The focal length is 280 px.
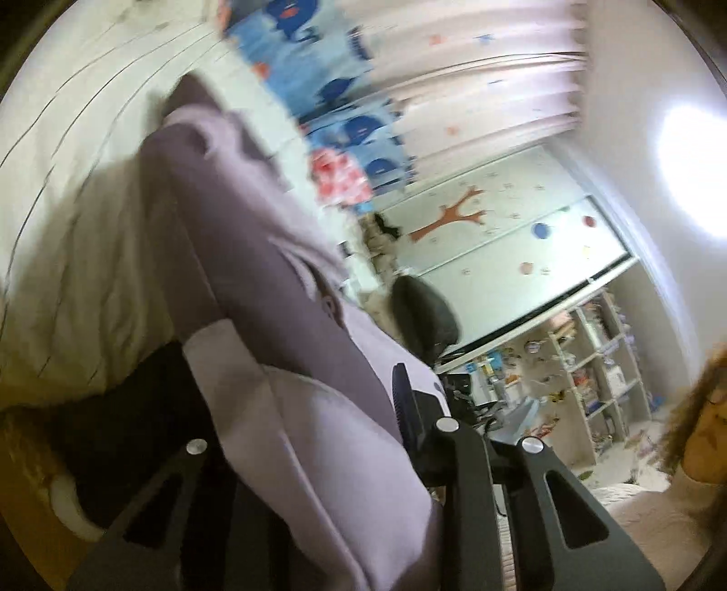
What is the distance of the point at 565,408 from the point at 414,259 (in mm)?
1693

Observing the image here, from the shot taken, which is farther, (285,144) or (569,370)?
(569,370)

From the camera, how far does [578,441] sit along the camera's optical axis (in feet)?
5.022

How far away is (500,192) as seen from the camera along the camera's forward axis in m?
1.837

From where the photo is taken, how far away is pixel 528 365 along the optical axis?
1909mm

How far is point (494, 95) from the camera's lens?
47.41 inches

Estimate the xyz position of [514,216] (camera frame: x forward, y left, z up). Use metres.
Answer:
(1.770, -1.095, 0.651)

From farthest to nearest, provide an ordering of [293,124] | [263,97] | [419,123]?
[419,123], [293,124], [263,97]

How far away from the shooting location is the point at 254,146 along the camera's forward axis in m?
0.326

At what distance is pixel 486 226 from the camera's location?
1827 millimetres

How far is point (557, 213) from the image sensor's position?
1650 mm

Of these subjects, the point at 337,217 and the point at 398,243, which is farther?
the point at 398,243

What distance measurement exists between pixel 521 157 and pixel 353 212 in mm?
1624

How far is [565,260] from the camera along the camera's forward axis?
157.8 centimetres

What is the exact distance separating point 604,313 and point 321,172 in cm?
223.1

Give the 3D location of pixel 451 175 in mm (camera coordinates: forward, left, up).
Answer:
(1959, -680, 1015)

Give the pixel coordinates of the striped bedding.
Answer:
(67,218)

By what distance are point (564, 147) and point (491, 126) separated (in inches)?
36.14
